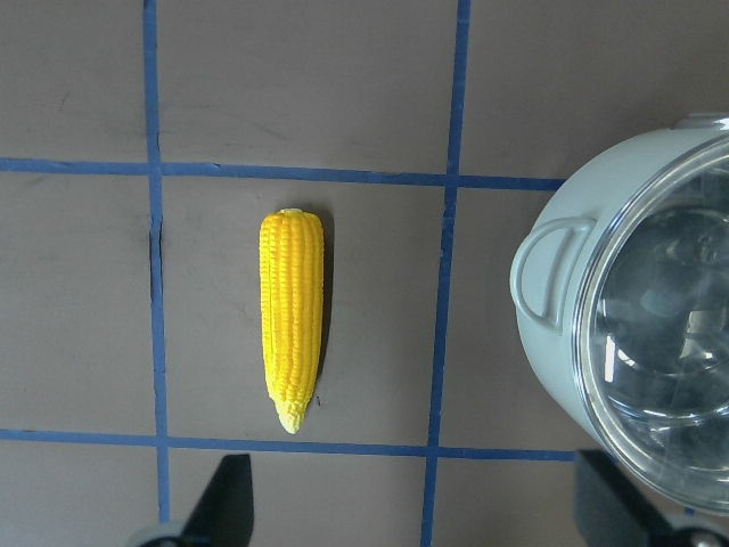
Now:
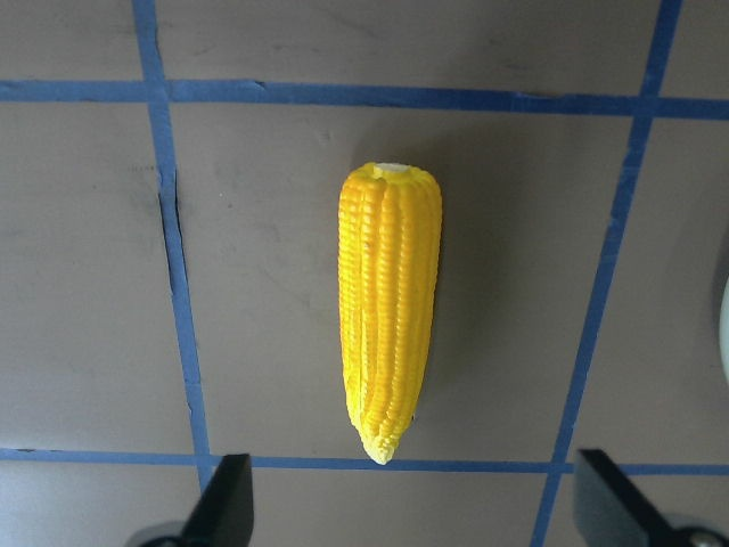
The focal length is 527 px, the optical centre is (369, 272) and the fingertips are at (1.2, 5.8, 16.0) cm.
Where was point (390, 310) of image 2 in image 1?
[288, 297]
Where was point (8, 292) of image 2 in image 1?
[39, 300]
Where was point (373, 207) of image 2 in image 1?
[276, 229]
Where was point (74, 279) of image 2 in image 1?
[86, 291]
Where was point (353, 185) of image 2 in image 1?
[266, 218]
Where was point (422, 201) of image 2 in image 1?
[306, 225]
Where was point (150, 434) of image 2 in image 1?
[125, 417]
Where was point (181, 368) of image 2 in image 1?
[152, 360]
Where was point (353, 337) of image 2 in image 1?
[267, 321]
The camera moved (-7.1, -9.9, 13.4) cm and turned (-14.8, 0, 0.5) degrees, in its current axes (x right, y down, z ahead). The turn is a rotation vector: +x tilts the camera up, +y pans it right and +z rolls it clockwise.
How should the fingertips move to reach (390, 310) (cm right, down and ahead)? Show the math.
Same point in image 1: (288, 297)
Lens distortion: small
Without the rotation = (288, 297) rotated by (14.8, 0, -0.5) degrees = (286, 160)
Shift in y = 160 - 310 = -150 px
Pixels from centre = 160 - 272 = -112 px
Depth = (focal length · move down - pixels from centre · move ahead) / shift = (527 · (-9.9) - (-112) · 13.4) / (-150) = (-5217.3 - (-1500.8)) / (-150) = -3716.5 / (-150) = 24.8 cm
Right of the camera = (x - centre x) · depth / focal length = (390 - 369) · 24.8 / 527 = 1.0 cm
Down from the camera = (y - centre y) · depth / focal length = (310 - 272) · 24.8 / 527 = 1.8 cm
From the fingertips = (right, down, depth) - fingertips = (1.0, 1.8, 24.8) - (1.2, 5.8, 16.0) = (-0.2, -4.0, 8.8) cm
If I closed now, would that point be between the fingertips? no
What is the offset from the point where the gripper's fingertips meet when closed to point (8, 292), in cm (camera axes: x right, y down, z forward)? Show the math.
Same point in image 1: (39, 300)
Lens distortion: small
Without the rotation = (39, 300) rotated by (14.8, 0, -0.5) degrees = (32, 165)
Shift in y = 165 - 292 = -127 px
Pixels from centre = 165 - 272 = -107 px
Depth = (focal length · move down - pixels from centre · move ahead) / shift = (527 · (-9.9) - (-107) · 13.4) / (-127) = (-5217.3 - (-1433.8)) / (-127) = -3783.5 / (-127) = 29.8 cm
Right of the camera = (x - centre x) · depth / focal length = (8 - 369) · 29.8 / 527 = -20.4 cm
Down from the camera = (y - centre y) · depth / focal length = (292 - 272) · 29.8 / 527 = 1.1 cm
From the fingertips = (right, down, depth) - fingertips = (-20.4, 1.1, 29.8) - (1.2, 5.8, 16.0) = (-21.6, -4.7, 13.8) cm
If I closed now, would that point be between the fingertips? no
